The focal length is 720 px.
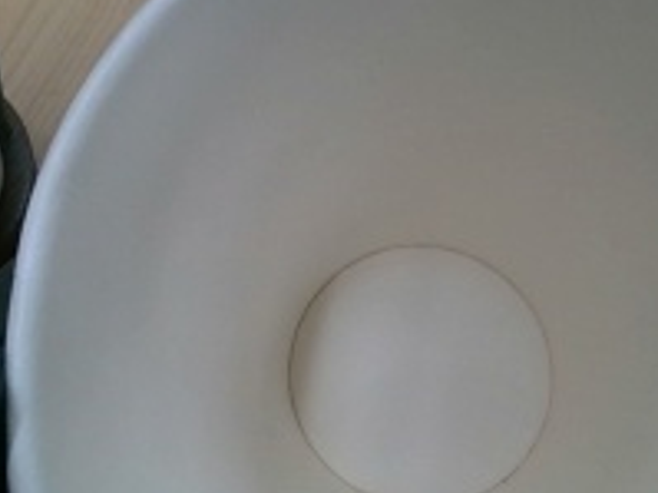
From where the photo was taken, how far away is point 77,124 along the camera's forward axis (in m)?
0.069

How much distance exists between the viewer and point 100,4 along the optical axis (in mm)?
289

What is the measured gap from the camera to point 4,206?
8.73 inches

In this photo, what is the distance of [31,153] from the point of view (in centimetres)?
23.8

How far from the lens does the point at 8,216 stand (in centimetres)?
22.1

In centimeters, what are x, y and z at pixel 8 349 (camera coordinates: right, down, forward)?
(-3.0, 1.0, 6.8)

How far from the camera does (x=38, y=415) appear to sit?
0.068m

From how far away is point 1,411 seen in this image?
0.221ft

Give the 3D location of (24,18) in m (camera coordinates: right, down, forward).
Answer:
(-0.116, -0.087, 0.278)

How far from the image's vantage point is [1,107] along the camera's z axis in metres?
0.225

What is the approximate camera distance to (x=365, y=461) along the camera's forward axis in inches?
5.09
